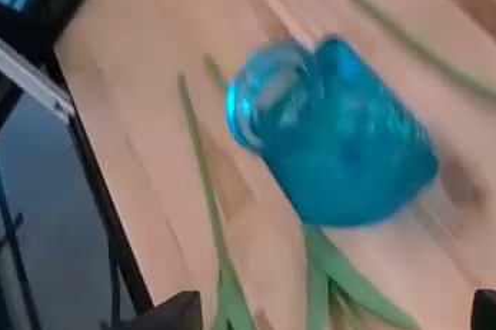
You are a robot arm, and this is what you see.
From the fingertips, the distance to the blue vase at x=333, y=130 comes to 9.9 centimeters.
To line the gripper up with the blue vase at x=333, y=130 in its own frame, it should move 0.3 centimeters right and 2.7 centimeters up.
